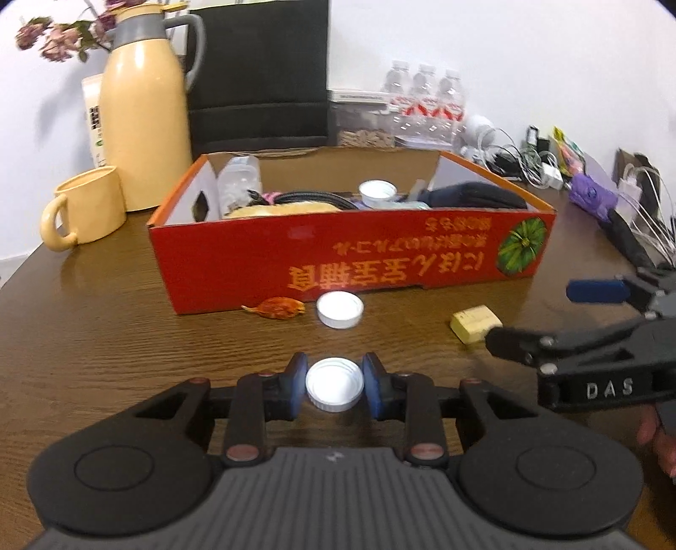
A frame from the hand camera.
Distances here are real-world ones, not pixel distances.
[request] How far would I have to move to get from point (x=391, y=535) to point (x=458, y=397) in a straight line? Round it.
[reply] 7 cm.
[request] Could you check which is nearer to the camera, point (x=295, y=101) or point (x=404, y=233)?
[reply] Point (x=404, y=233).
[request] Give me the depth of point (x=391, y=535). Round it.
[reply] 4 cm.
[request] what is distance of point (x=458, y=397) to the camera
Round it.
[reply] 10 cm.
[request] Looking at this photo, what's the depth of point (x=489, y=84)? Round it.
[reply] 59 cm.
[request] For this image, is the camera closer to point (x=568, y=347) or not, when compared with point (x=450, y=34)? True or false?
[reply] True.
